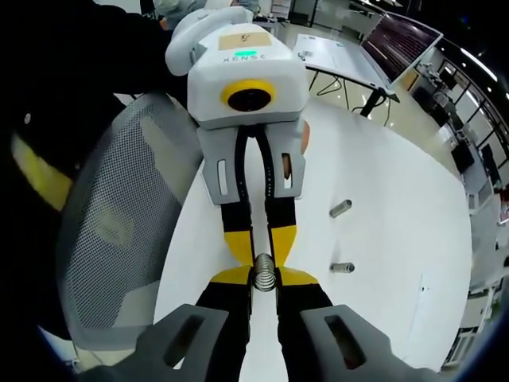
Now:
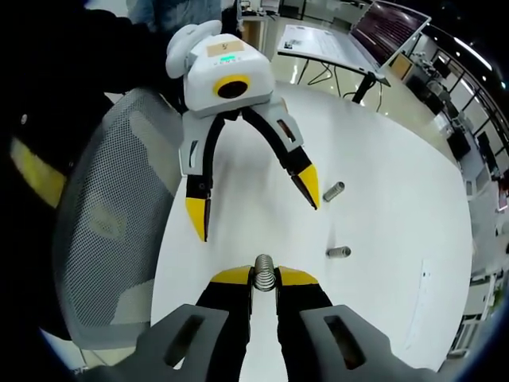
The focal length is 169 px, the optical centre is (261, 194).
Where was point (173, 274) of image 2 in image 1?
[178, 281]
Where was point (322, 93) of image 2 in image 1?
[331, 106]
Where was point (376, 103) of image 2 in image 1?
[384, 116]
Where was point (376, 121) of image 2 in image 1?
[383, 135]
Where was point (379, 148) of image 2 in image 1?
[386, 163]
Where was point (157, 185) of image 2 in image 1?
[166, 193]
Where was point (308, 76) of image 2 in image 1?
[318, 86]
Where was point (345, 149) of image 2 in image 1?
[352, 164]
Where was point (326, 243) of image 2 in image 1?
[330, 257]
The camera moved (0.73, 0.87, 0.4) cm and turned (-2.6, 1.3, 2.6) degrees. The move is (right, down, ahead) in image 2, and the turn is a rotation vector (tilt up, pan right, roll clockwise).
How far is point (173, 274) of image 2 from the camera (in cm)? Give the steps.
Match in image 1: (178, 281)
Lens distortion: too large to triangulate
Estimated depth ≈ 22.3 cm
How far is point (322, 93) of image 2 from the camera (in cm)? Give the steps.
Match in image 1: (331, 106)
Lens distortion: too large to triangulate
Estimated depth ≈ 40.8 cm
